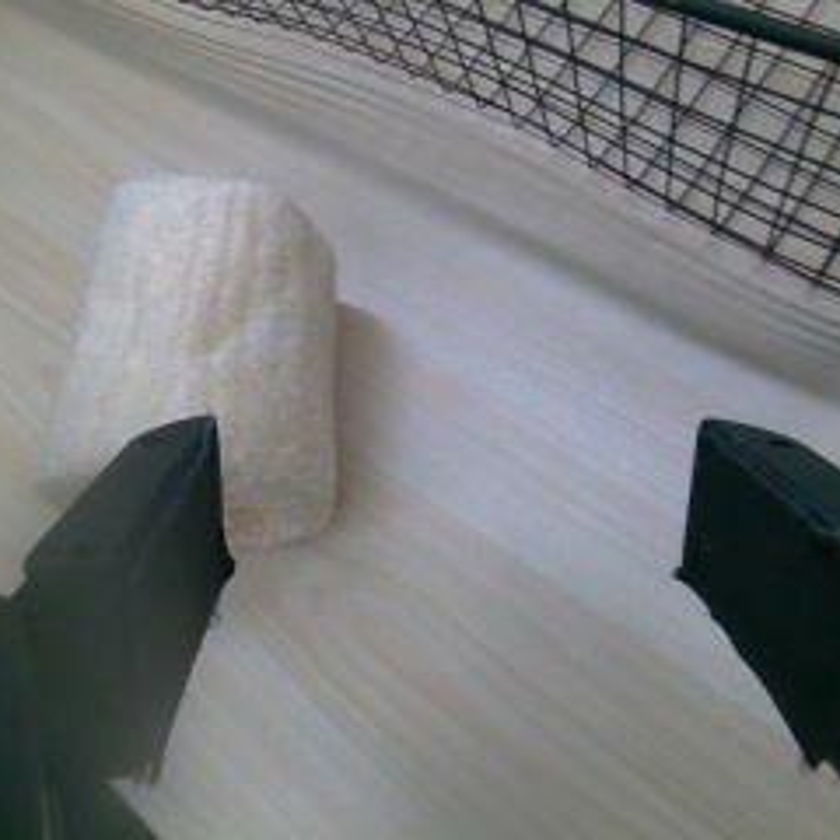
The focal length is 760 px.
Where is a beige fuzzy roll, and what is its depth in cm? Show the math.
Position in the image: (204, 341)
Edges: (77, 327), (329, 383)
Apparent size = √((329 - 77)² + (383 - 327)²) = 258 px
Real size ≈ 5.9 cm
Depth = focal length · real size / apparent size = 760 · 5.9 / 258 = 17.4 cm
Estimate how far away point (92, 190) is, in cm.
26.9
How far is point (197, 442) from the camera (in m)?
0.093
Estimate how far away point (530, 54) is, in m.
0.227
